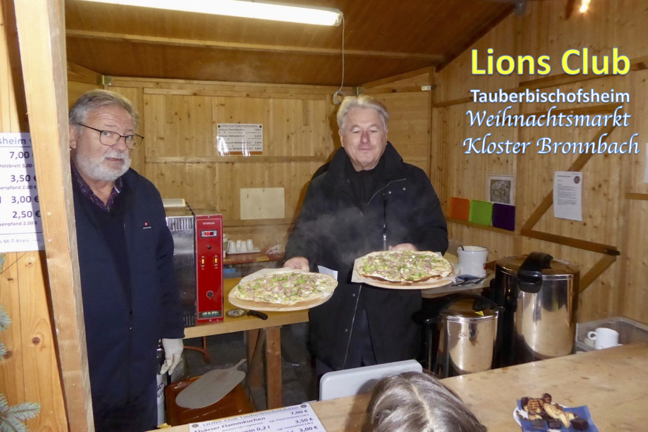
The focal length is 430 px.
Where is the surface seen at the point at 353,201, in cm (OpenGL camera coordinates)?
(16, 8, -228)

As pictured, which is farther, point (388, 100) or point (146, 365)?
point (388, 100)

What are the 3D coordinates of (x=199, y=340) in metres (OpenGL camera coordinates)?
(-1.52, -1.52, -5.24)

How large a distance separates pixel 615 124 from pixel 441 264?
2452 mm

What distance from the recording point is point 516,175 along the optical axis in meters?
4.73

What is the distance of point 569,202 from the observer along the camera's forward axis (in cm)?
410

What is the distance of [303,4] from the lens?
4277mm

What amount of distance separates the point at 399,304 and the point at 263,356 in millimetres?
1729

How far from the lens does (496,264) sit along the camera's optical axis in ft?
7.79

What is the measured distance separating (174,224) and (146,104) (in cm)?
434

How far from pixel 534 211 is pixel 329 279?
3156mm

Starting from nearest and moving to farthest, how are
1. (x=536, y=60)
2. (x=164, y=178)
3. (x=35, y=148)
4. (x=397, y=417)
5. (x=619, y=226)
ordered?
1. (x=397, y=417)
2. (x=35, y=148)
3. (x=619, y=226)
4. (x=536, y=60)
5. (x=164, y=178)

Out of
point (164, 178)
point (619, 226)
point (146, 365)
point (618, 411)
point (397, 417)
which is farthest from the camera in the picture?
point (164, 178)

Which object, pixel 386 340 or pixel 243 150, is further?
pixel 243 150

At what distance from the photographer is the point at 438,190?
6.02 meters

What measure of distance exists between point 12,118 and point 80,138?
0.69 meters

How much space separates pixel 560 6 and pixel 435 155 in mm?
2341

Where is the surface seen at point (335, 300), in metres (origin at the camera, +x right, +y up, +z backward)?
(0.06, -0.44, -2.24)

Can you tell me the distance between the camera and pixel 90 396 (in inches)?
34.8

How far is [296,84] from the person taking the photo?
6.55 m

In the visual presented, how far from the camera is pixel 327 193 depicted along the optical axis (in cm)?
237

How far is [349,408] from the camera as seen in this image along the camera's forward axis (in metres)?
1.33

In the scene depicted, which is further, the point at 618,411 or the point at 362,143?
the point at 362,143
